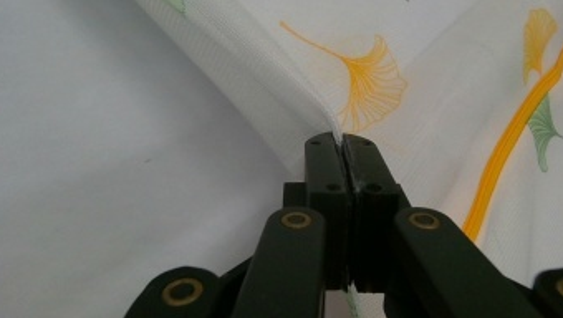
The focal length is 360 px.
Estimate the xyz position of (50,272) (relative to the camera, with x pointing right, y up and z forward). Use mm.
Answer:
(-67, -33, 107)

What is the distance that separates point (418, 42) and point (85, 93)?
15.4cm

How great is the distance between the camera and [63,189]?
11.3cm

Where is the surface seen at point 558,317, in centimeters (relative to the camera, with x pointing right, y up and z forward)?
(4.2, -2.4, 5.1)

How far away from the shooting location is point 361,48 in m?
0.169

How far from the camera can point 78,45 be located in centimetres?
12.5

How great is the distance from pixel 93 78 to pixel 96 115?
0.51 inches

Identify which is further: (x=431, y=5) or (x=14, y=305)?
(x=431, y=5)

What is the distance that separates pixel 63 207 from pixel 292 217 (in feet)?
0.257

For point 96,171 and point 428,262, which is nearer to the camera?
point 428,262

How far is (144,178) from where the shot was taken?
4.81 inches

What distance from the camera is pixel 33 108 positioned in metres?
0.116

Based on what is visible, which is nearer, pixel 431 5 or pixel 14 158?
pixel 14 158

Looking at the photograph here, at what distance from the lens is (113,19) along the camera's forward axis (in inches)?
5.18

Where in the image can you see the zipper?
(525,113)

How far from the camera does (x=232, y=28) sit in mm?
106

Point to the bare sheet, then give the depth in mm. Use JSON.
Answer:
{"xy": [75, 166], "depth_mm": 116}

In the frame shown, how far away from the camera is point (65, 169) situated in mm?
115

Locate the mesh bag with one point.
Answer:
[464, 67]

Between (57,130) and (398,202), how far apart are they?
106mm
